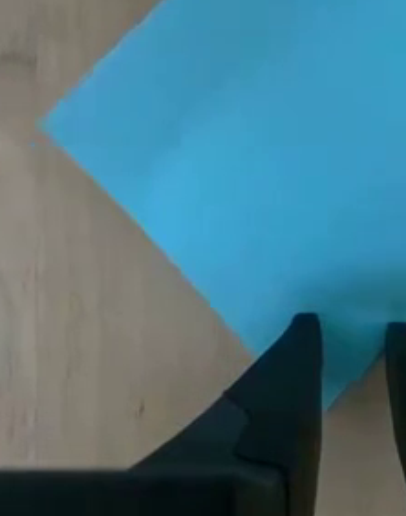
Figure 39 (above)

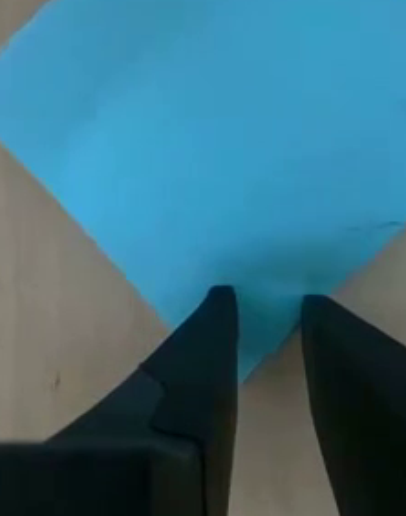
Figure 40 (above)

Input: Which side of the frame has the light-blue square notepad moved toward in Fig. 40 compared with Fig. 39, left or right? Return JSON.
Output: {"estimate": "left"}
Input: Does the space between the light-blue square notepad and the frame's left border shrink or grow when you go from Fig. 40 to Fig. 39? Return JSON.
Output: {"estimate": "grow"}
